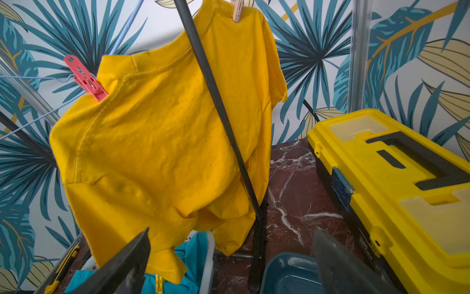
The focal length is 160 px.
<question>Of the two sideways gaps around the red-pink clothespin at (x=85, y=79), is the gap to the left border the larger one?</question>
<answer>no</answer>
<question>In OpenGL-style texture coordinates with v = 0 at the bottom of the image, which has the smaller v, the red-pink clothespin at (x=85, y=79) or the peach clothespin at (x=237, y=11)?</question>
<answer>the red-pink clothespin</answer>
<question>Suppose the robot picks up the peach clothespin at (x=237, y=11), then the red-pink clothespin at (x=85, y=79). Which way does its hand move between the picks, right or left?</question>
<answer>left</answer>
<question>With two side-by-side cameras at this spot, which would have the bigger pixel offset between views: the peach clothespin at (x=237, y=11) or the red-pink clothespin at (x=85, y=79)?</question>
<answer>the red-pink clothespin</answer>
<question>Relative to the red-pink clothespin at (x=85, y=79), does the peach clothespin at (x=237, y=11) belong to the background or the foreground of the shot?</question>
<answer>the background</answer>
